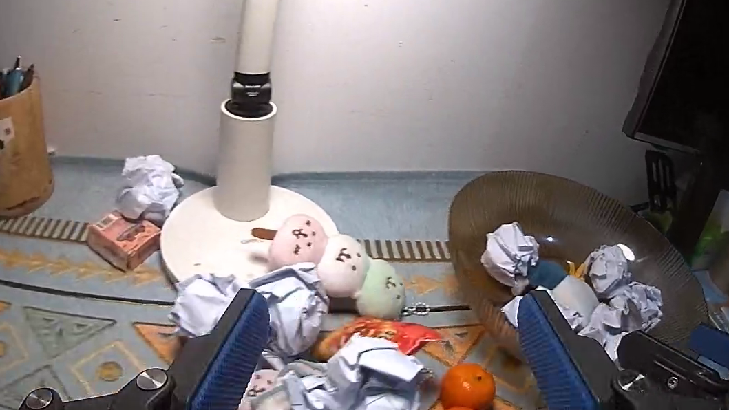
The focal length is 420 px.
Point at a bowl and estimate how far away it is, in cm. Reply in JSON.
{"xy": [564, 213], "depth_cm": 45.4}
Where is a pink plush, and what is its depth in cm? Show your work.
Location: (299, 241)
Edge pixels: (270, 244), (327, 236)
Apparent size = √((327 − 270)² + (244 − 236)²) = 58 px
Physical size ≈ 4.3 cm
Distance = focal length × physical size ÷ apparent size = 420 × 4.3 ÷ 58 = 31.1 cm
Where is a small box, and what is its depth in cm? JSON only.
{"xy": [124, 241], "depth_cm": 29.2}
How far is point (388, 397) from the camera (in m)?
0.173
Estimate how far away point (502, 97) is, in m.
0.444
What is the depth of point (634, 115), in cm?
37.1
